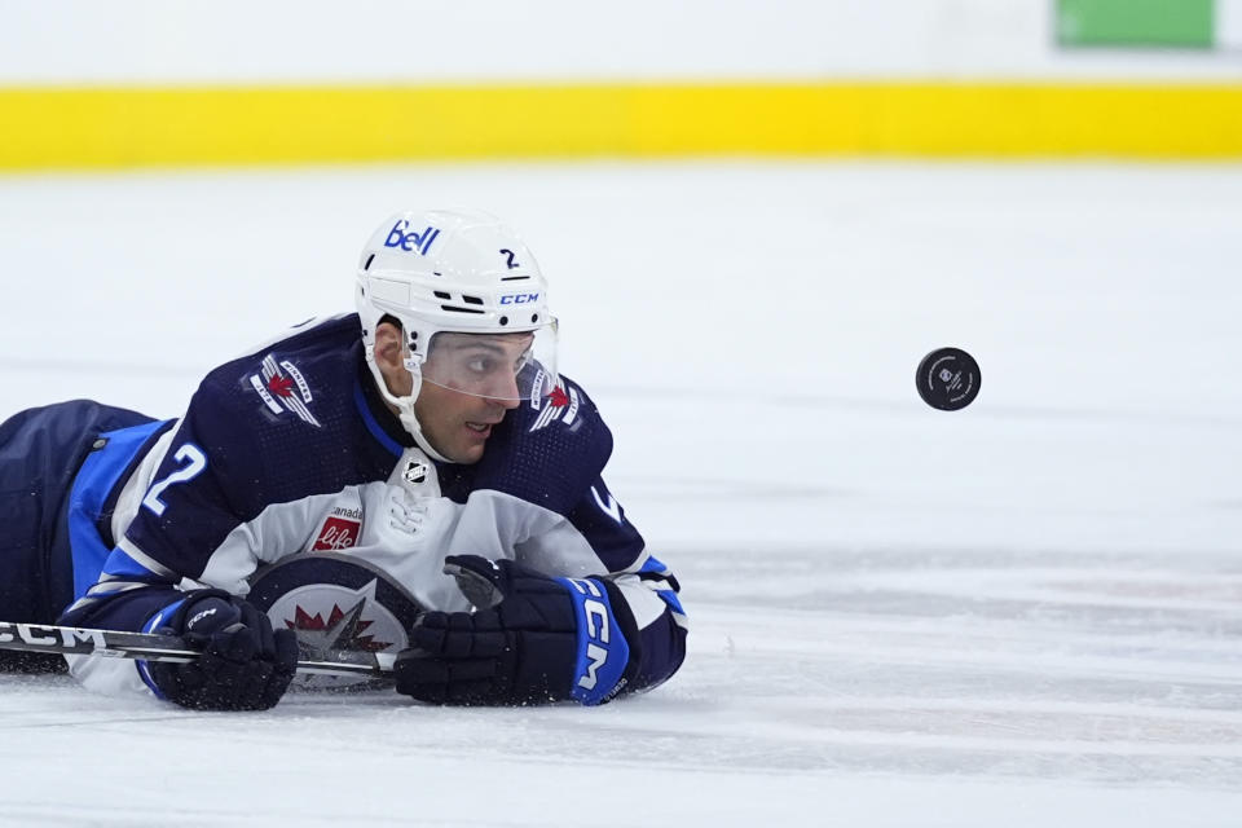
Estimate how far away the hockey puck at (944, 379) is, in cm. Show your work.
Edge pixels: (915, 379), (981, 379)
True size ≈ 8.8 cm
Apparent size = 981 - 915 = 66 px
Focal length ≈ 4600 px
Depth = focal length × true size / apparent size = 4600 × 8.8 / 66 = 613.3 cm
